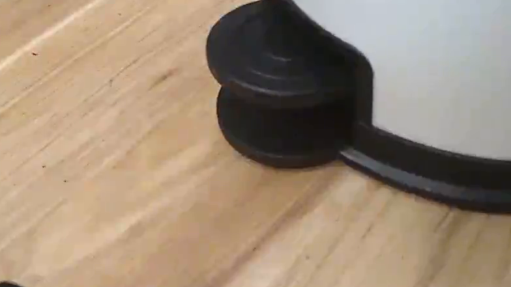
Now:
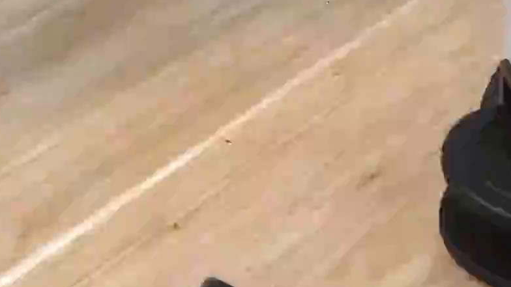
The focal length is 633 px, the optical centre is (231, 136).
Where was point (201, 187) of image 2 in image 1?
[5, 97]
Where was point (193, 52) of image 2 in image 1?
out of view
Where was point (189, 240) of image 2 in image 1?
out of view
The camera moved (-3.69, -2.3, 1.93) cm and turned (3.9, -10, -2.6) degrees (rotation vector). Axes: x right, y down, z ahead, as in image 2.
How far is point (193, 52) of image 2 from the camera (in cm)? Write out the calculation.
Same point in image 1: out of view, so can't triangulate
Depth ≈ 34.8 cm
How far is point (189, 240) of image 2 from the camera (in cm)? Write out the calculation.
Same point in image 1: out of view, so can't triangulate
Depth ≈ 25.1 cm
